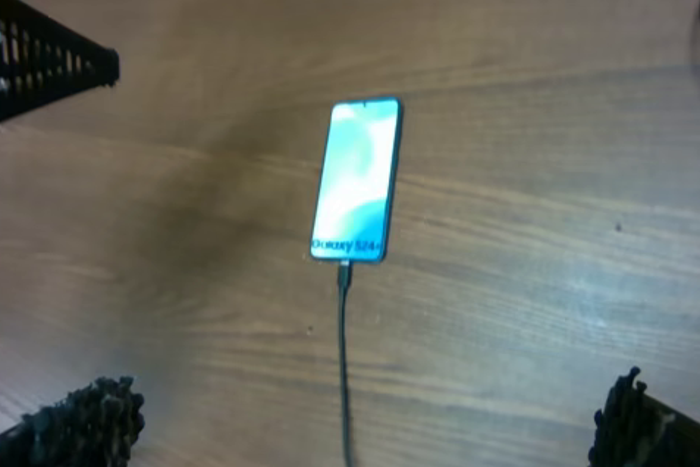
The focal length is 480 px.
The phone is how far from the camera?
A) 453 mm
B) 211 mm
C) 975 mm
A) 453 mm
What is the length of the phone at its widest or tallest, whichever is longer?
A) 157 mm
B) 80 mm
A) 157 mm
